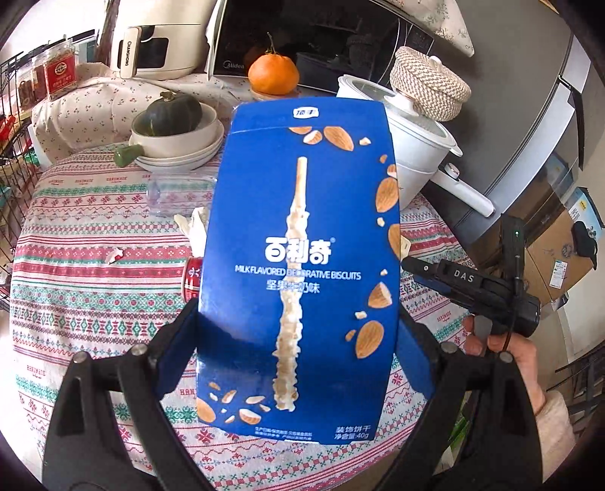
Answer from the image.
What depth does the camera see the spot at (301, 137) at?
Approximately 4.2 inches.
For this image, is the spot at (386, 90) less than 8 inches away from the camera? True or false?
False.
Find the distance between the spot at (368, 155) and the camera.
Approximately 4.0 inches.
Judge whether the spot at (375, 342) lies more than 2 inches away from the camera. True or false?
True.
From the camera, how far is the spot at (105, 173)?
Approximately 11.5 inches.
If I drew a straight line from the spot at (386, 90) to the spot at (118, 324), how long would it be?
Approximately 22.5 inches.
Does the camera see the spot at (118, 324) at a greater distance than the spot at (438, 300)? True or false?
False.
Straight-line distance, the spot at (375, 342) to the spot at (105, 173)?
Approximately 17.4 inches.
